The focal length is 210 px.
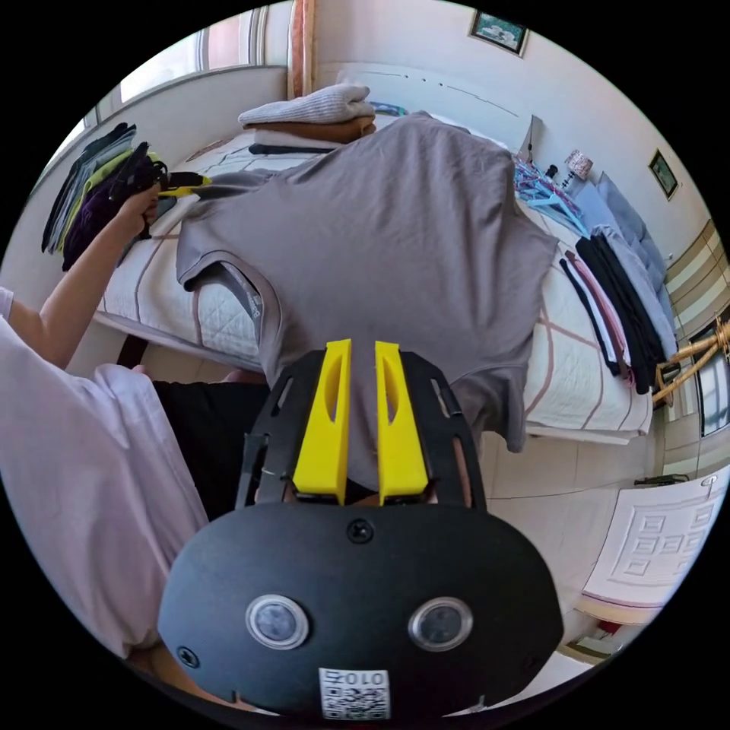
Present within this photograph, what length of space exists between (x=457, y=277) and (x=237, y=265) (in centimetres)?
29.5

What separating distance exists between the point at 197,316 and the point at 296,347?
0.610 ft

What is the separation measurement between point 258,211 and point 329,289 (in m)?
0.227

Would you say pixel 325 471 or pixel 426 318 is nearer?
pixel 325 471

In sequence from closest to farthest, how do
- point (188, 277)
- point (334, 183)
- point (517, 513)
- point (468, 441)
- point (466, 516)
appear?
point (466, 516) < point (468, 441) < point (188, 277) < point (334, 183) < point (517, 513)

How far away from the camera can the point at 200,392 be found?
9.12 inches

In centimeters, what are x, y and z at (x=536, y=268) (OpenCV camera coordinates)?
(34.0, -20.8, 31.3)

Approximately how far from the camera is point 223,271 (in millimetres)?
234

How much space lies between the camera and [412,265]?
0.260m

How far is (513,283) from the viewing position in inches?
11.32

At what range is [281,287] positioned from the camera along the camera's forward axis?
243 millimetres

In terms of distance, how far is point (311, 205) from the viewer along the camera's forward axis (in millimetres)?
288

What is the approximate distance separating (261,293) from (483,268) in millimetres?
314

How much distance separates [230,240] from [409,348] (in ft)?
1.031

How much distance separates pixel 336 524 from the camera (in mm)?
46

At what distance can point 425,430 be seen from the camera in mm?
75

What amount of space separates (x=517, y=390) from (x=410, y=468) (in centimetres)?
26.0

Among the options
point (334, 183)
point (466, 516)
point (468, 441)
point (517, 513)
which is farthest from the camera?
point (517, 513)

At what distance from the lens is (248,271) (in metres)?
0.232

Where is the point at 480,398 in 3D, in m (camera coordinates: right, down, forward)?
(0.147, 0.031, 0.250)

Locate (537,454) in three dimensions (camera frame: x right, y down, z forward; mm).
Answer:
(825, 385, 778)

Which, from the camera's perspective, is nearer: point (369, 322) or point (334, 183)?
point (369, 322)

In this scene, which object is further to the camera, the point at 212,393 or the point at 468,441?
the point at 212,393
